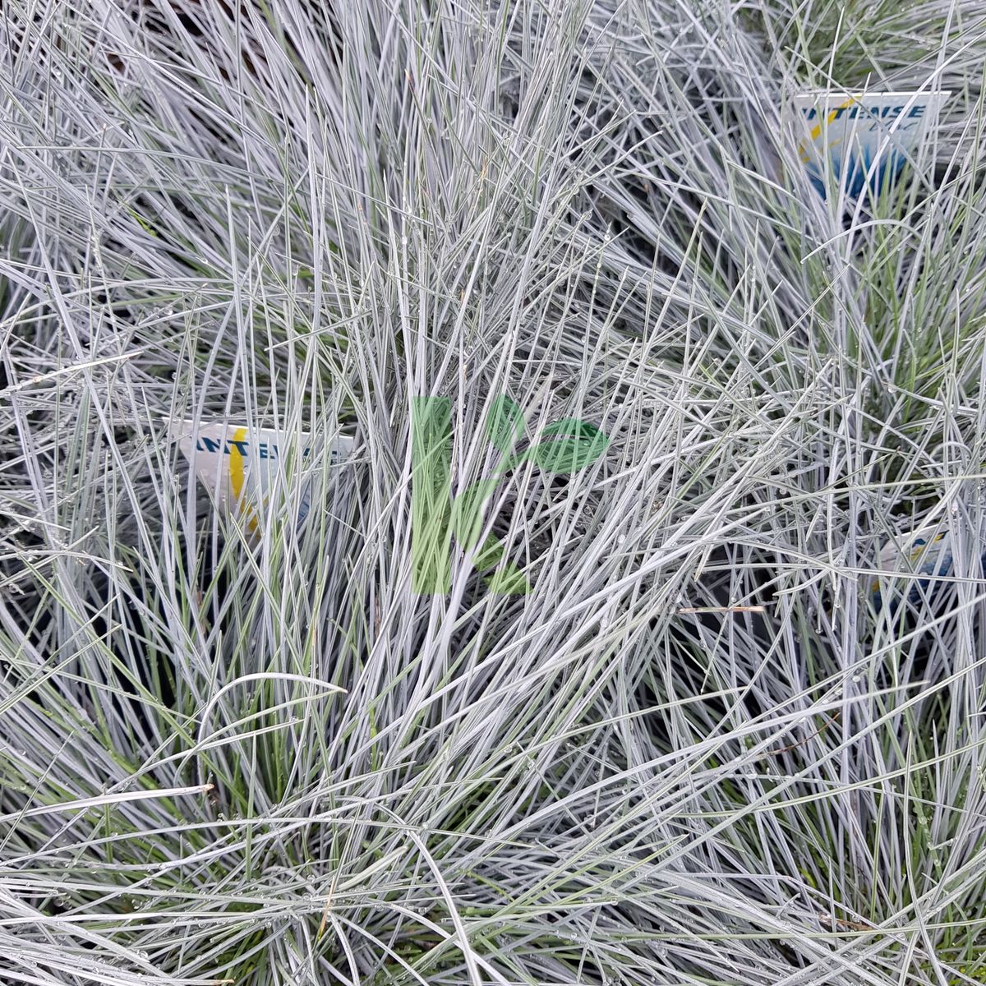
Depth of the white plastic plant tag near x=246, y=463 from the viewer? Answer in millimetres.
515 mm
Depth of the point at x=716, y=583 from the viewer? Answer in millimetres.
539 mm
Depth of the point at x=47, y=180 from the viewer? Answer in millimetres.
529 mm
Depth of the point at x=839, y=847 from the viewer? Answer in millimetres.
491 mm
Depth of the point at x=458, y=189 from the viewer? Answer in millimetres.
533 mm
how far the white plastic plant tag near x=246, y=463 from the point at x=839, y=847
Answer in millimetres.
259 mm
